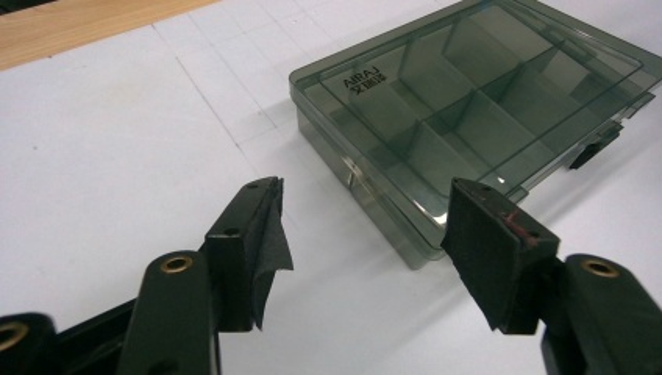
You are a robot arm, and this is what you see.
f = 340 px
What's the depth of pixel [292, 139] in this frame? Give it in inches.
Answer:
Roughly 9.4 inches
Find the depth of pixel [300, 89]. Give it in inches.
Answer:
Roughly 7.8 inches
Tell me the distance from the viewpoint to pixel [27, 183]. Give it in inches.
Answer:
Roughly 8.2 inches
